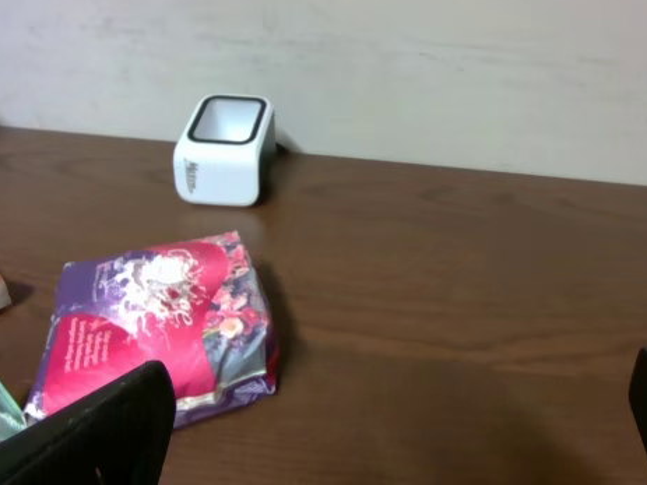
Prompt: Give the depth of the scanner relative to the camera.
Response: It's 18.1 in away.

Prompt: How far apart sideways are the gripper tips and the purple packet, and in what direction?
Response: 5.0 in to the left, approximately.

Prompt: Would the gripper still be short of the purple packet after advancing 8.9 in in the direction it points?
Response: No.

Prompt: do i go right to grab the scanner?
Response: No.

